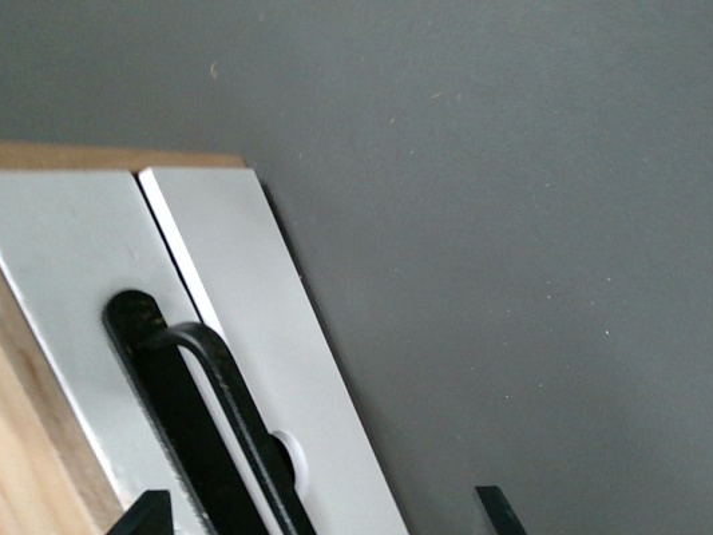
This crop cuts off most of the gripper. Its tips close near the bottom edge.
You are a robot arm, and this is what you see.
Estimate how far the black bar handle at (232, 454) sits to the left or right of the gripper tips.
Relative to the jaws, the side-to-side position of the black bar handle at (232, 454) is 0.046 meters to the left.
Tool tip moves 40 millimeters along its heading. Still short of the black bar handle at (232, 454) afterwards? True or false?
true
